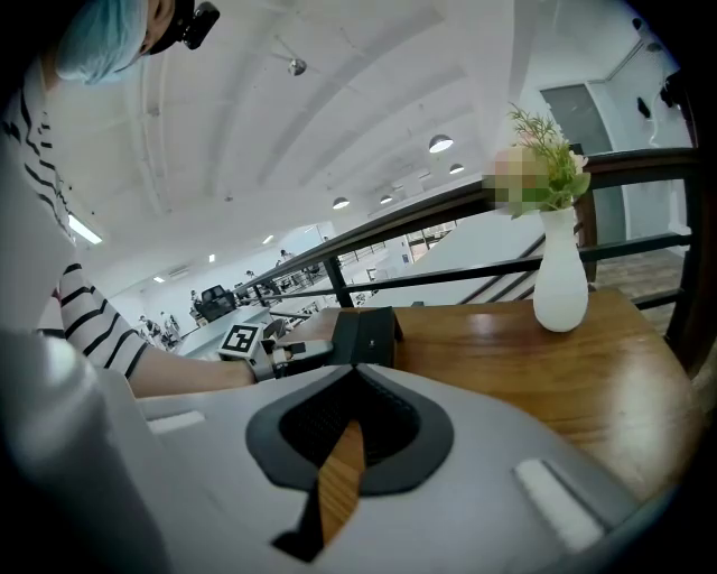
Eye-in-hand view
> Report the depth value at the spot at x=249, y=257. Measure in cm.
That's 458.2 centimeters.
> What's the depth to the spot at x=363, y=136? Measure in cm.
Close to 338.7 centimeters.
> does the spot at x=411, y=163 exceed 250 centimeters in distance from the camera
Yes.
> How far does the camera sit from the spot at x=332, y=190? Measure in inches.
Its depth is about 208.7 inches.
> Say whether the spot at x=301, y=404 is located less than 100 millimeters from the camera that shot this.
Yes.
